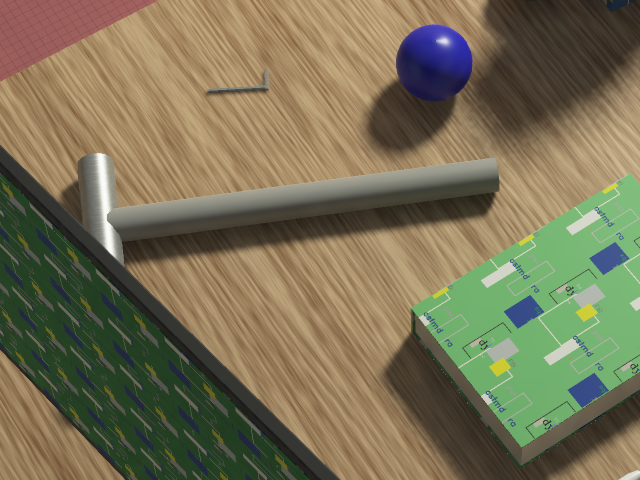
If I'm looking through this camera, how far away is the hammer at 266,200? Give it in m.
1.74 metres

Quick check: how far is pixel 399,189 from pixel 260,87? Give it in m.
0.15 metres

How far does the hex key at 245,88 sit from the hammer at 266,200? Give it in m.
0.12 metres

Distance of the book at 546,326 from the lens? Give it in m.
1.67 metres

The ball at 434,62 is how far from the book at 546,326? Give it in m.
0.22 metres

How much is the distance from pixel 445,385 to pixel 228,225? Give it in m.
0.20 metres

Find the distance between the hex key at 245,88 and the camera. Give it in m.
1.81 metres

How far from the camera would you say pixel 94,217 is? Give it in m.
1.74 metres

